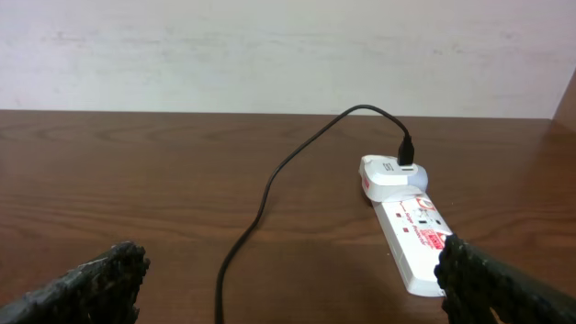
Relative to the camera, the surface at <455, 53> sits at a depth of 56 cm.
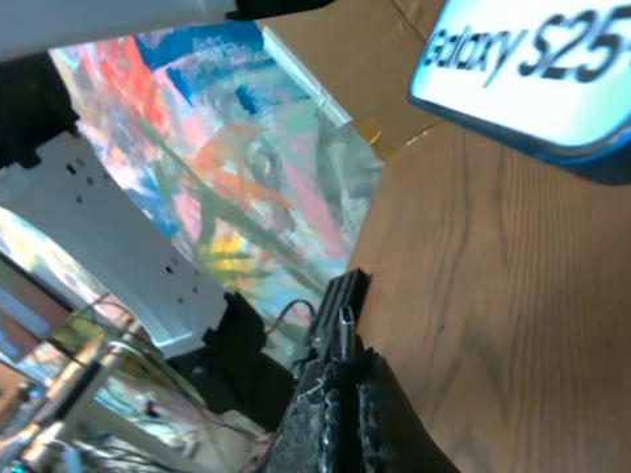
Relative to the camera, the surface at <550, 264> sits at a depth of 36 cm.
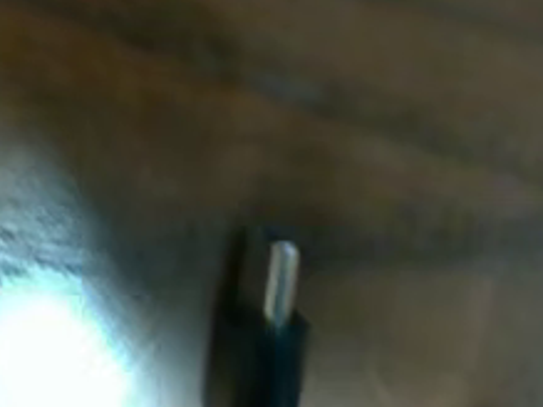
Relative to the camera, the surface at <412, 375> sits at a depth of 9 cm.
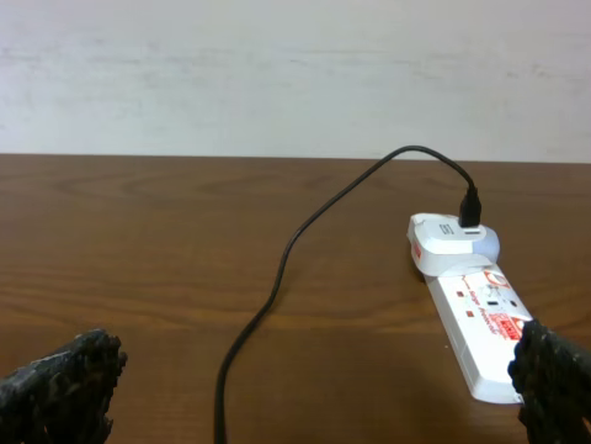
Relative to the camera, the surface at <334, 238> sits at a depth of 43 cm.
